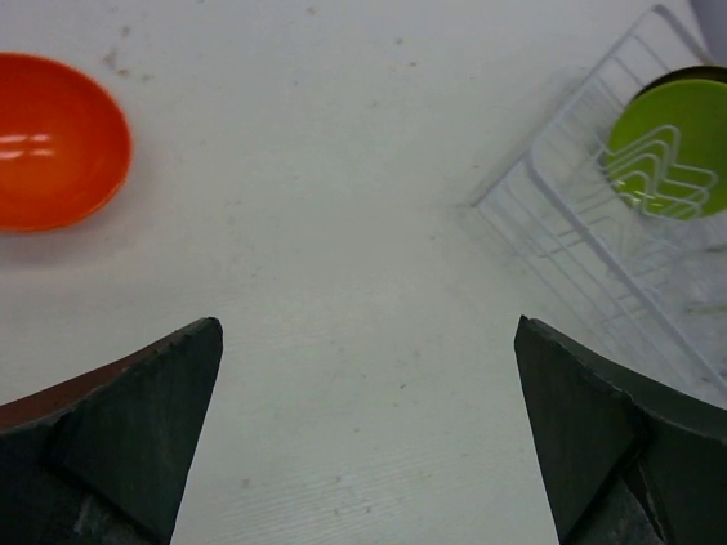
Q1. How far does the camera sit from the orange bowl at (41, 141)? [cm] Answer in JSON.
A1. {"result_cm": 32.7}

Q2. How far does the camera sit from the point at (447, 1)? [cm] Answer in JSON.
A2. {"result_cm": 53.7}

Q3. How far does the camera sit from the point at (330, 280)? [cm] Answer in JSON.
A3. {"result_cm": 40.2}

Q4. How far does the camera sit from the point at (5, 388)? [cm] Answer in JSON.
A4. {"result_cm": 30.9}

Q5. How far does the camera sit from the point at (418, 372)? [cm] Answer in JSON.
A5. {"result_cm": 40.9}

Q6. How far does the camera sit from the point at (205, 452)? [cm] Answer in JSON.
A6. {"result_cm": 33.8}

